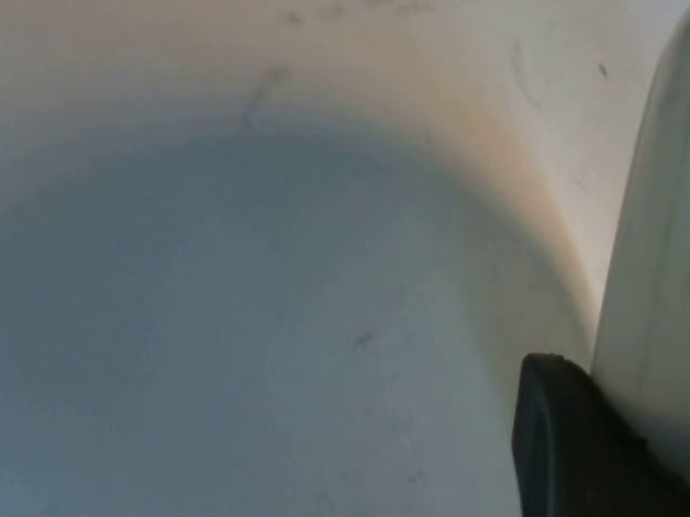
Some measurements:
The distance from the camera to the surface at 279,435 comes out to 5.9 inches.
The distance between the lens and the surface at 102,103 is 5.8 inches.
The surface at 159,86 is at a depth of 6.0 inches.
